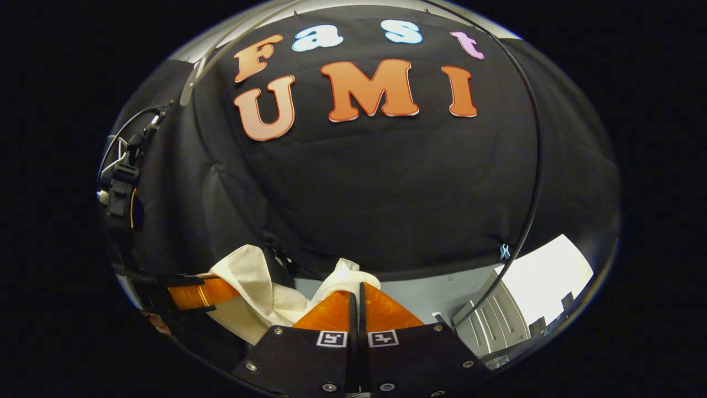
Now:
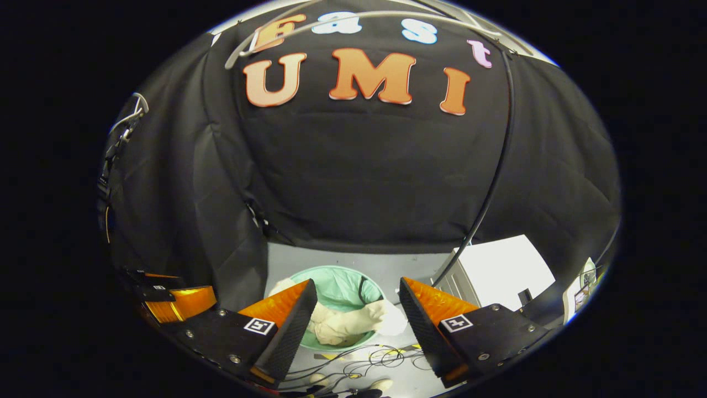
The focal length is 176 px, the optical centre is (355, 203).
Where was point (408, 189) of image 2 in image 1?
[435, 208]
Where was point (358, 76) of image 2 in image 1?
[354, 92]
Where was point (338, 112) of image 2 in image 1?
[343, 135]
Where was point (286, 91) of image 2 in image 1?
[283, 120]
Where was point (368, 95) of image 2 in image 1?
[370, 112]
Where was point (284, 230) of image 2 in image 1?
[309, 266]
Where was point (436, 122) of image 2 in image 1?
[450, 130]
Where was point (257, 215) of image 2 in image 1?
[279, 253]
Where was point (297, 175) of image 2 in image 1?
[314, 209]
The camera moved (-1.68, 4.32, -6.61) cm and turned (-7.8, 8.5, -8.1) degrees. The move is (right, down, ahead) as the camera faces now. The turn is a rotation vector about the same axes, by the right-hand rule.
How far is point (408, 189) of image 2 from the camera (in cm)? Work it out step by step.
Match in image 1: (435, 208)
Lens distortion: small
Corrected for the turn = (435, 208) rotated by (7.8, -8.5, 8.1) degrees = (406, 193)
Parallax in y = 193 - 189 = 4 px, too small to triangulate
Depth by eye: about 84.8 cm
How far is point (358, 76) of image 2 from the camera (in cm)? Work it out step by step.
Match in image 1: (354, 92)
Lens distortion: too large to triangulate
Depth by eye: about 55.1 cm
